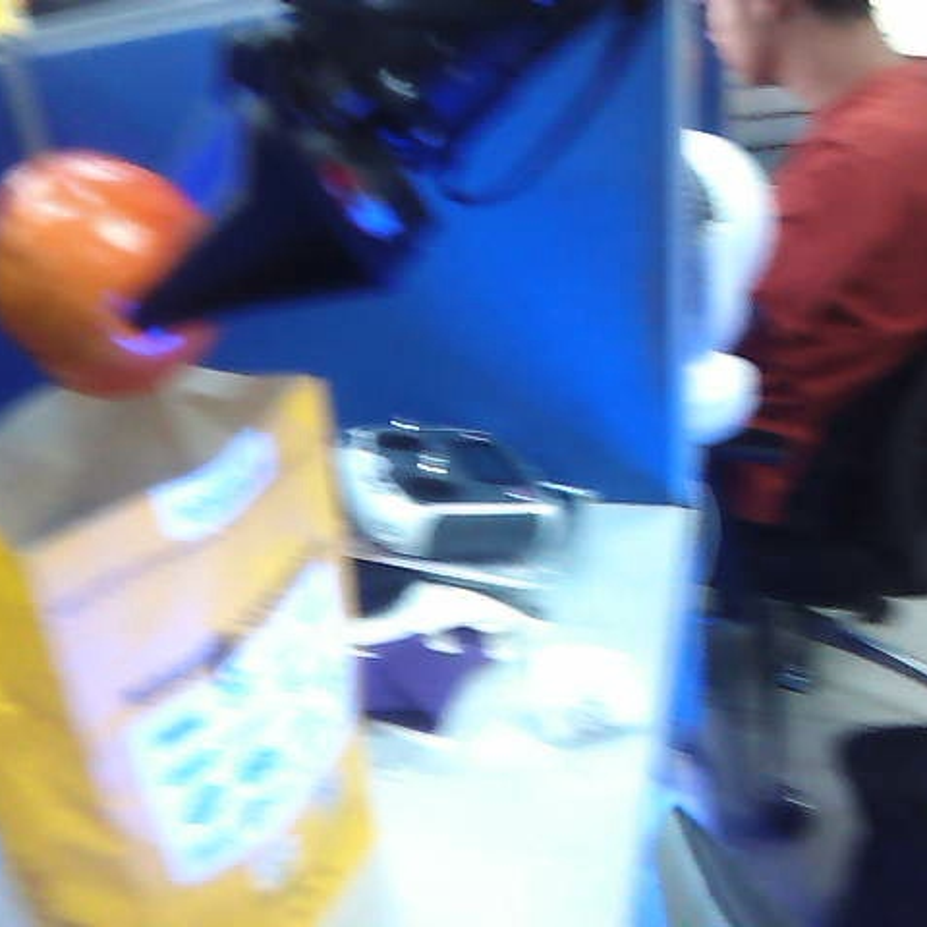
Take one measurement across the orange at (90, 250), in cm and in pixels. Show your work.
Actual span ≈ 7.9 cm
Endpoints: (85, 152), (98, 397)
Apparent span = √((98 − 85)² + (397 − 152)²) = 245 px
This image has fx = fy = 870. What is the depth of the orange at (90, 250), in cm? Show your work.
Distance = focal length × actual span ÷ apparent span = 870 × 7.9 ÷ 245 = 28.1 cm
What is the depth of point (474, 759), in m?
0.536
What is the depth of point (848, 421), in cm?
120.4
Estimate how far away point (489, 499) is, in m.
0.671
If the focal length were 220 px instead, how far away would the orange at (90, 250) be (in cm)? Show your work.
Distance = focal length × actual span ÷ apparent span = 220 × 7.9 ÷ 245 = 7.1 cm
